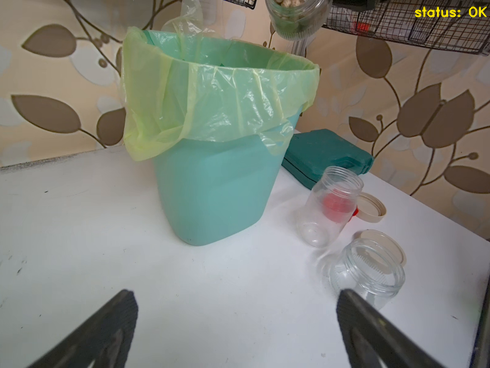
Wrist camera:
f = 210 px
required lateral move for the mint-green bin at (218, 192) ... left
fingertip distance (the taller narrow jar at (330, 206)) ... 0.278 m
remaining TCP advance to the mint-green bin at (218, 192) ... 0.176 m
